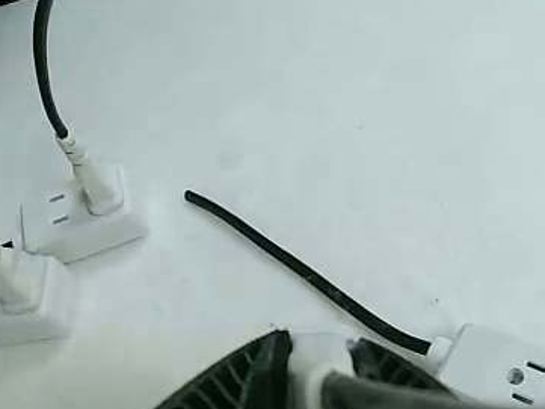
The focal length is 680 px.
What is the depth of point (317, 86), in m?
0.316
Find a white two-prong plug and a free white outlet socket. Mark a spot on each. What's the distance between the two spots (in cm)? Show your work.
White two-prong plug: at (17, 296), depth ≈ 25.5 cm
Free white outlet socket: at (61, 228), depth ≈ 27.7 cm
Offset in the image plane ≈ 2.7 cm
Depth offset = 27.7 − 25.5 = 2.2 cm
Straight-line distance = √(offset in the image plane² + depth offset²) = √(2.7² + 2.2²) = 3.5 cm
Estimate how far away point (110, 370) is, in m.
0.265
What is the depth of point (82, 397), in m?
0.262
